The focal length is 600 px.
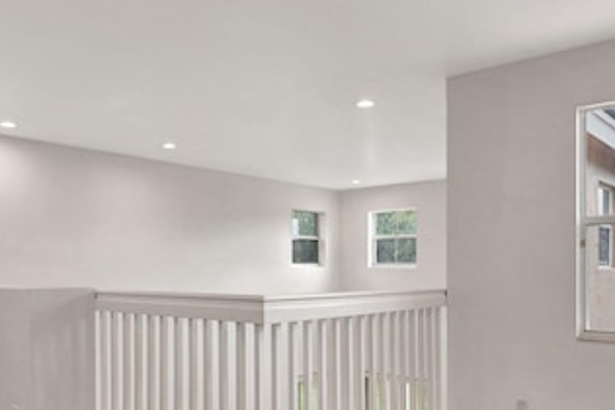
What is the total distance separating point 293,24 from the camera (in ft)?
11.3

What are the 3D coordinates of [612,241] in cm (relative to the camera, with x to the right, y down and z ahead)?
(177, 23, 361)

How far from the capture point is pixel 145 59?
3.92 m

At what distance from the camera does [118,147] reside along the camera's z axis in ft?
21.1

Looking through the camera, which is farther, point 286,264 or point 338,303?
point 286,264

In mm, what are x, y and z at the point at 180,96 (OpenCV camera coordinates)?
(-993, -820, 4716)

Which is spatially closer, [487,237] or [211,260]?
[487,237]

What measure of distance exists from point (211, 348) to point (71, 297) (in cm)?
115

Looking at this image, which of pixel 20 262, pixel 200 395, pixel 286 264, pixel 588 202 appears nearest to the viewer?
pixel 200 395

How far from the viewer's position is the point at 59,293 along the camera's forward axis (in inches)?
137

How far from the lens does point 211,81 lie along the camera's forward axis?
437 cm

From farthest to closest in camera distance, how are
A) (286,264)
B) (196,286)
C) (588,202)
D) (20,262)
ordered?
(286,264), (196,286), (20,262), (588,202)

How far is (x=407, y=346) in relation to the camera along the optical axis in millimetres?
3720

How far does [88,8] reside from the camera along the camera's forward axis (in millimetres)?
3196

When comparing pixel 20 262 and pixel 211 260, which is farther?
pixel 211 260

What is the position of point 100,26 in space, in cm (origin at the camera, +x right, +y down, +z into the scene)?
(-116, -98, 341)

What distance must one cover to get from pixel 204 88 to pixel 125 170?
8.77 ft

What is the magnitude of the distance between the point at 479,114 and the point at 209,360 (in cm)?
244

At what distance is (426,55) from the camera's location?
12.9 feet

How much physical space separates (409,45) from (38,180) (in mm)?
3995

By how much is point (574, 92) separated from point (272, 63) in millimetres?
1856

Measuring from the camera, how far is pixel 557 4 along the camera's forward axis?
10.7 feet

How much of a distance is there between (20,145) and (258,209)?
3536mm
